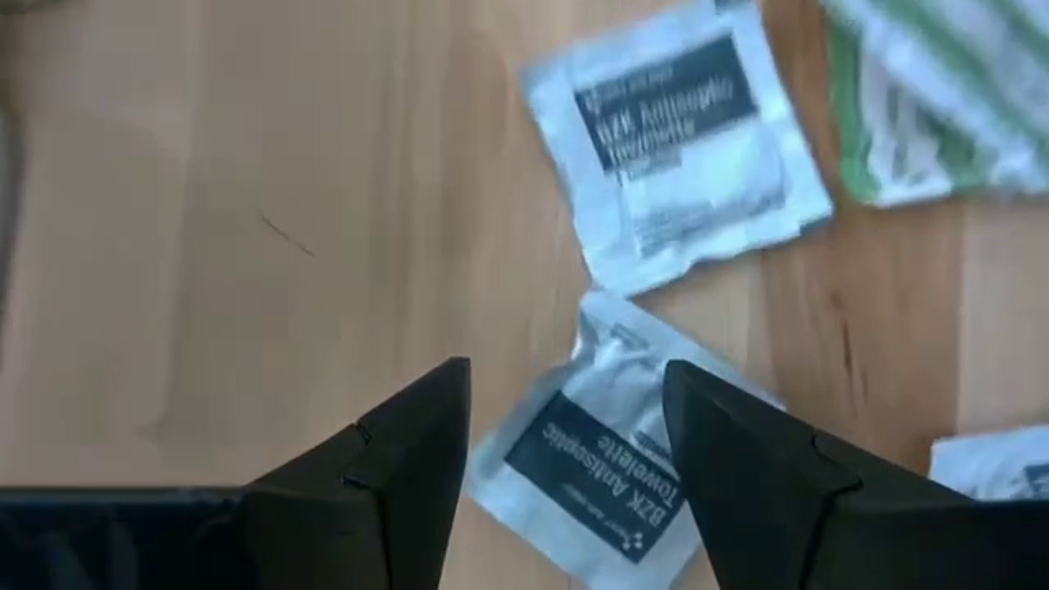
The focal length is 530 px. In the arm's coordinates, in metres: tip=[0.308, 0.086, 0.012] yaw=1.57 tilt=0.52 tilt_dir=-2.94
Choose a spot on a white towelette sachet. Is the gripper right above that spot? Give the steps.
White towelette sachet: pixel (610, 456)
Going straight down, the gripper lands at: (577, 391)
Gap right in the picture ≈ 0.007 m
Gap up in the picture ≈ -0.013 m
Picture right, in the arm's axes = (cos(yaw), sin(yaw)) = (cos(1.57), sin(1.57)) = (0.001, 1.000)
Picture up, in the arm's axes = (-sin(yaw), cos(yaw)) = (-1.000, 0.001)
Move = gap right * picture right + gap up * picture up = 0.007 * (0.001, 1.000) + (-0.013) * (-1.000, 0.001) = (0.013, 0.007) m
Target = tip + move = (0.308, 0.086) + (0.013, 0.007) = (0.321, 0.093) m
Length of the move = sqrt(0.013^2 + 0.007^2) = 0.015 m
Lined up (within 0.02 m)? 0.015 < 0.02, so yes
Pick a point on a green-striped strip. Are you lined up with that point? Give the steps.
Green-striped strip: pixel (935, 99)
Going straight down, the gripper lands at: (577, 391)
Gap right in the picture ≈ 0.077 m
Gap up in the picture ≈ 0.062 m
Picture right, in the arm's axes = (cos(yaw), sin(yaw)) = (cos(1.57), sin(1.57)) = (0.001, 1.000)
Picture up, in the arm's axes = (-sin(yaw), cos(yaw)) = (-1.000, 0.001)
Move = gap right * picture right + gap up * picture up = 0.077 * (0.001, 1.000) + 0.062 * (-1.000, 0.001) = (-0.062, 0.077) m
Target = tip + move = (0.308, 0.086) + (-0.062, 0.077) = (0.246, 0.163) m
Length of the move = sqrt((-0.062)^2 + 0.077^2) = 0.099 m
Lined up (within 0.02 m)? 0.099 >= 0.02, so no
